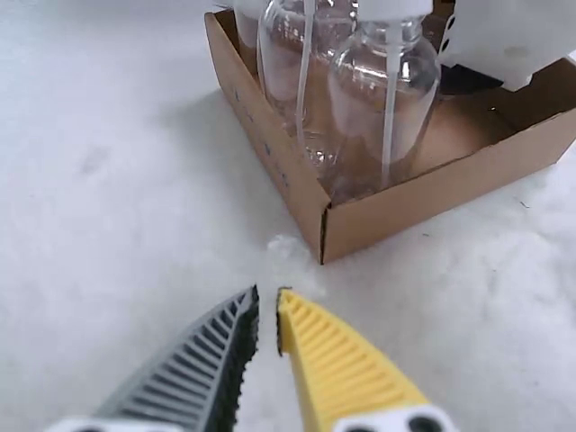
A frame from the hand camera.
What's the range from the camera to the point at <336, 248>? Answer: Around 21.4 cm.
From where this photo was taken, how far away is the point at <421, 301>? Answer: Its depth is about 20.9 cm.
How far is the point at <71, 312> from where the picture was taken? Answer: The depth is 21.0 cm.
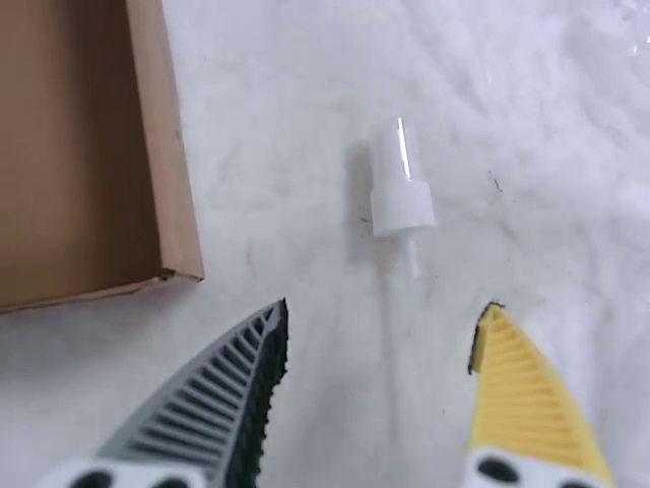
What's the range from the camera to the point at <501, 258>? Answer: Around 19.5 cm.
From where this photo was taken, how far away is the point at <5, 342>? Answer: Its depth is about 16.1 cm.
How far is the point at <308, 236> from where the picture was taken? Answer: The depth is 18.4 cm.
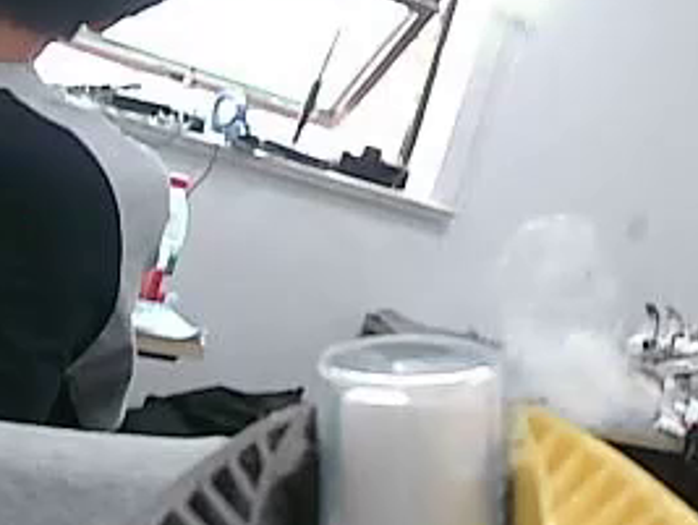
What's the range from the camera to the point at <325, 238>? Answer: Around 244.0 cm.
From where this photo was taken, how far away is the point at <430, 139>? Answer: Its depth is about 248.2 cm.
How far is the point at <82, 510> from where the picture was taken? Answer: The depth is 50.8 cm.
